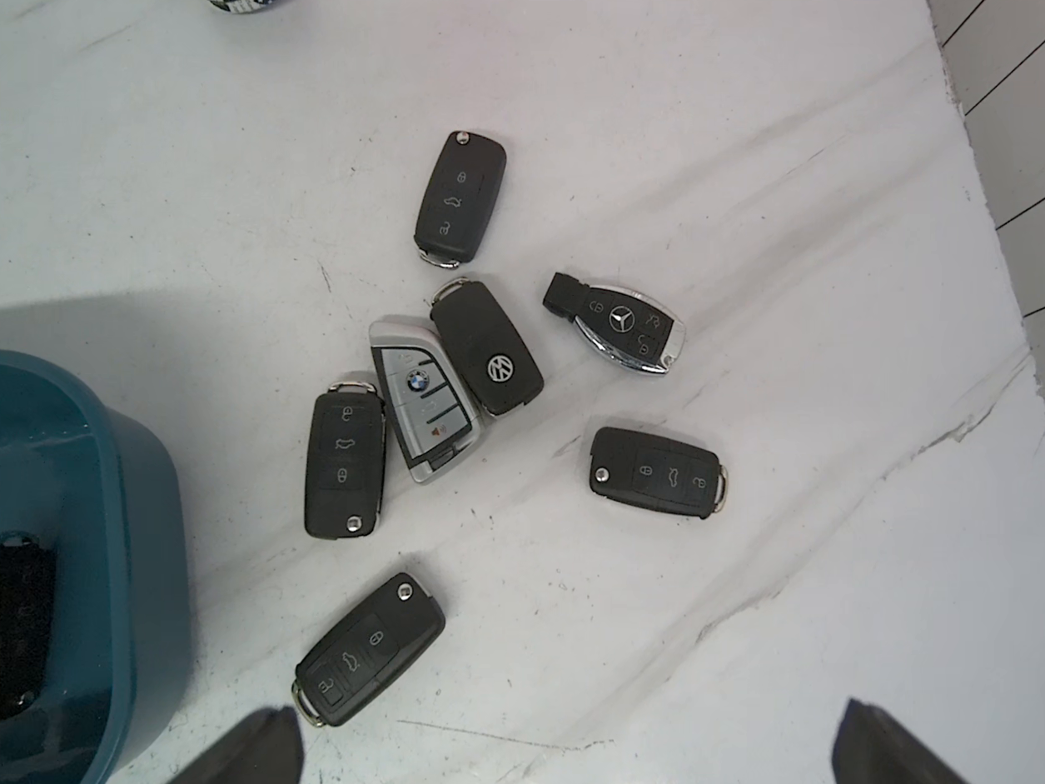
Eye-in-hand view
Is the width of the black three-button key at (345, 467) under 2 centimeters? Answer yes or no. No.
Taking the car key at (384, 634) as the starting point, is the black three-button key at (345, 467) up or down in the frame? up
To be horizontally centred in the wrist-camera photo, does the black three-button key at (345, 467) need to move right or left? right
